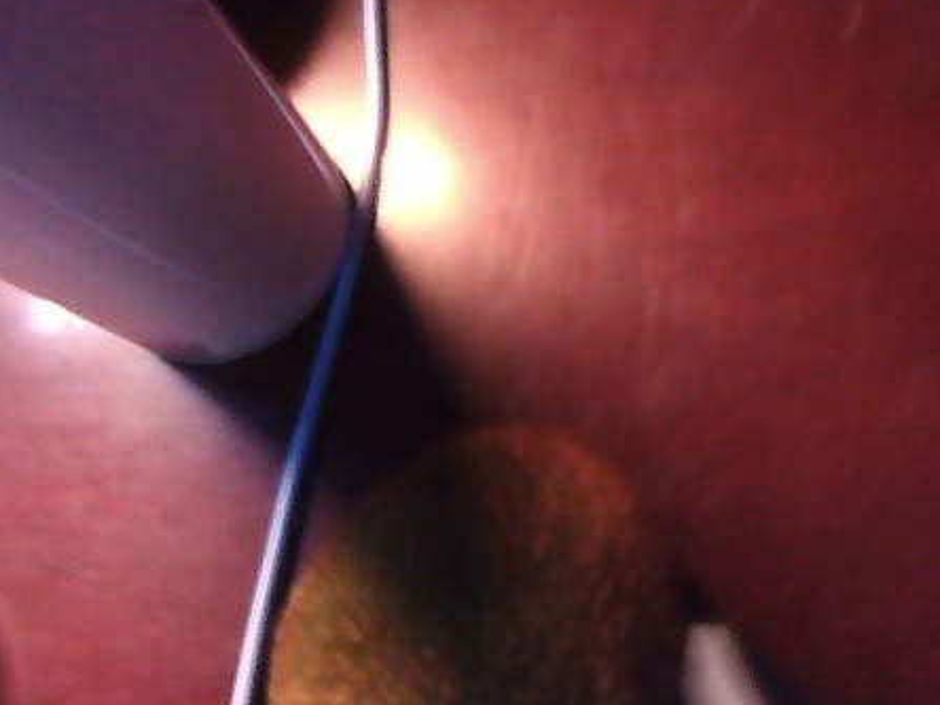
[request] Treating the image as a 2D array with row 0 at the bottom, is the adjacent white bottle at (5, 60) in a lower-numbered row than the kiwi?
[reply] no
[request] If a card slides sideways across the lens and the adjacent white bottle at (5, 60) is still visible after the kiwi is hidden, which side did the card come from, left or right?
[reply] right
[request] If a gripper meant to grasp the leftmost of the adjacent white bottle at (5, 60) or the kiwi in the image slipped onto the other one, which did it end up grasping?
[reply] the kiwi
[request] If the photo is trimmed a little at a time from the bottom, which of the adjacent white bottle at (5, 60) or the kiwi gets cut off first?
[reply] the kiwi
